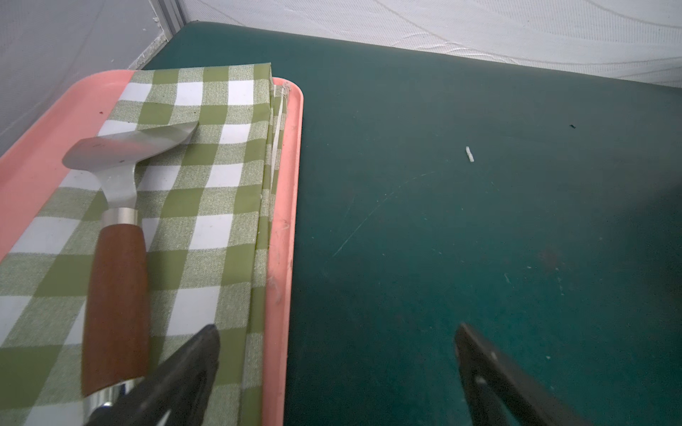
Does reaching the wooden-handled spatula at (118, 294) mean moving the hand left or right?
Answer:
Left.
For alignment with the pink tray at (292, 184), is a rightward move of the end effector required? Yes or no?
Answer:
No.
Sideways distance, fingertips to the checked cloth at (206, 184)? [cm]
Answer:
Left by 9.6 centimeters.
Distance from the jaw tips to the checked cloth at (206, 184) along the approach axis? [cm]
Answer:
10.0 centimeters.
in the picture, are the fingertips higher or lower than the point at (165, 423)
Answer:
Higher.
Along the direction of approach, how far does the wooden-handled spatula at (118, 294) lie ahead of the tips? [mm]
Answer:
28 millimeters.
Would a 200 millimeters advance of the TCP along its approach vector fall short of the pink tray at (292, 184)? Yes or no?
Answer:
No.
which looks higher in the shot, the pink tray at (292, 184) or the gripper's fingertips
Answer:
The pink tray at (292, 184).
